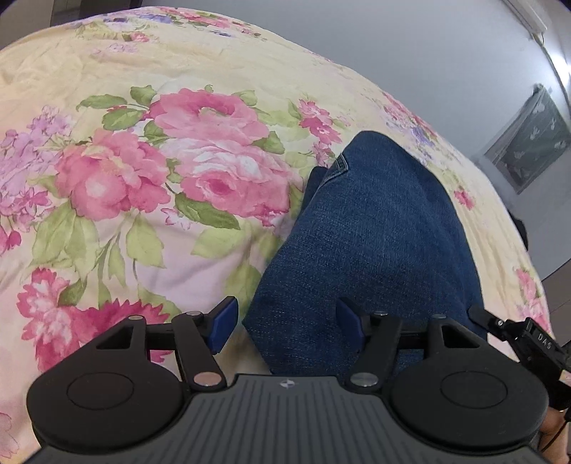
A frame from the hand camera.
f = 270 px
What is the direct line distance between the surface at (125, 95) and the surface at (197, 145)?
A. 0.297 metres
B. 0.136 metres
B.
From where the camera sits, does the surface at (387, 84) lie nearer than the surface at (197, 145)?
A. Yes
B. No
B.
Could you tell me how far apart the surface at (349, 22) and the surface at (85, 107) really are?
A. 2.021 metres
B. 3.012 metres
A.
